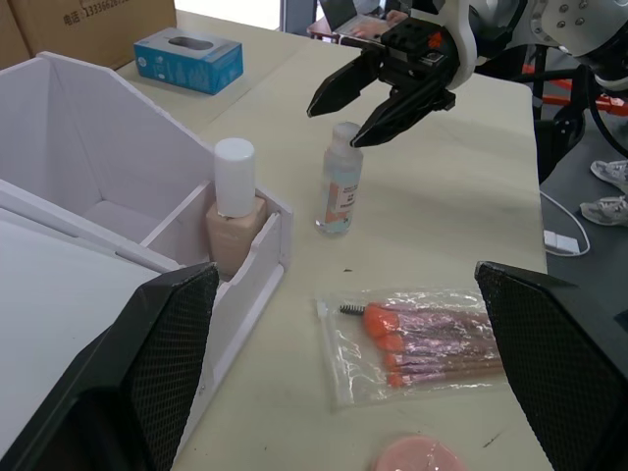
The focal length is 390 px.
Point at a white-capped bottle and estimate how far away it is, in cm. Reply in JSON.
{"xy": [343, 159], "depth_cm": 29.4}
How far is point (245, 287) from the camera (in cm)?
24.6
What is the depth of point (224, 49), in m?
0.525
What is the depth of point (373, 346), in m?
0.274
